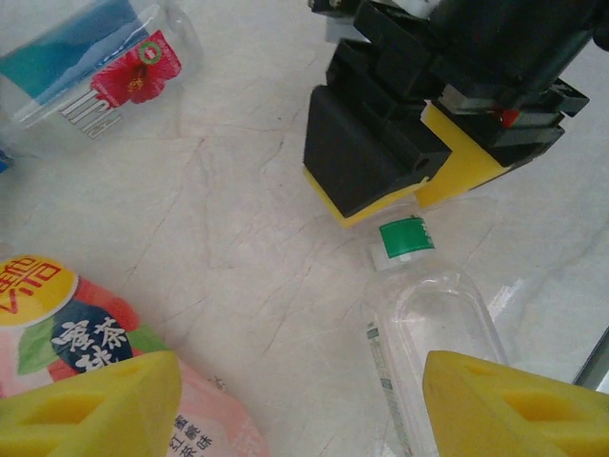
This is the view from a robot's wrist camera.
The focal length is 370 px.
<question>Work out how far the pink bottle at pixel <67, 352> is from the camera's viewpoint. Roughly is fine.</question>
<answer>17cm.</answer>
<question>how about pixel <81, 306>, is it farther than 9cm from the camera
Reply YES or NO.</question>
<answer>YES.</answer>
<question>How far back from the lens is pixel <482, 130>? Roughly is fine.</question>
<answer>15cm.</answer>
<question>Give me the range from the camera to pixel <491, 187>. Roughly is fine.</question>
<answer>25cm.</answer>
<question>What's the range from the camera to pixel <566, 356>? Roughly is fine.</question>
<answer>23cm.</answer>
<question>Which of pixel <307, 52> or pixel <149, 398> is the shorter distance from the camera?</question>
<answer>Pixel <149, 398>.</answer>
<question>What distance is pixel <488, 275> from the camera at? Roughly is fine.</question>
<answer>24cm.</answer>
